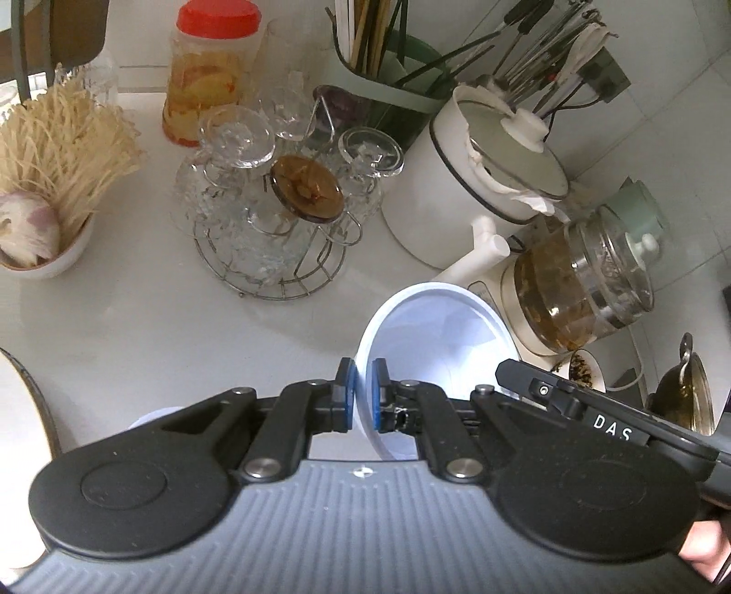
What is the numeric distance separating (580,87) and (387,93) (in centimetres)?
46.5

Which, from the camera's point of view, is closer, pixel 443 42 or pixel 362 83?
pixel 362 83

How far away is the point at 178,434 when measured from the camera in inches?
2.54

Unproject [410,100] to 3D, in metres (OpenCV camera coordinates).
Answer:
(0.053, -0.226, 0.368)

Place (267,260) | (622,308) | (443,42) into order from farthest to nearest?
1. (443,42)
2. (622,308)
3. (267,260)

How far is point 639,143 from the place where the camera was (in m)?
0.65

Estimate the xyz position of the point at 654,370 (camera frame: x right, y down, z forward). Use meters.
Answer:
(0.763, 0.216, 0.647)

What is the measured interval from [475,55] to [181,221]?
0.42 metres

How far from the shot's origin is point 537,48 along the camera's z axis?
34.0 cm

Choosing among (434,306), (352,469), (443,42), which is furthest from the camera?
(443,42)

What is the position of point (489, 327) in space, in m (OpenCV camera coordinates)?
(0.077, 0.025, 0.205)

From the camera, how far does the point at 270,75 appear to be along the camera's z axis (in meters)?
0.34

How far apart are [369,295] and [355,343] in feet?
0.20

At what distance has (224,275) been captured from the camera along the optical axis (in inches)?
12.05

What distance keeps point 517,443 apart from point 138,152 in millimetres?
313

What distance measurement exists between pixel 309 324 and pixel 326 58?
0.958 ft

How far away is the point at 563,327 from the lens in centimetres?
36.8

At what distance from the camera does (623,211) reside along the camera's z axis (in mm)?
550

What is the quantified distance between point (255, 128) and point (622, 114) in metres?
0.86

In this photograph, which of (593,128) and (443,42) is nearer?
(443,42)

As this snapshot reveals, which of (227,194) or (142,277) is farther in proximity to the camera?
(142,277)

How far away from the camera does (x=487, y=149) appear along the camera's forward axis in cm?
29.8

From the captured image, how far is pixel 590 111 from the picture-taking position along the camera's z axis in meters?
0.57
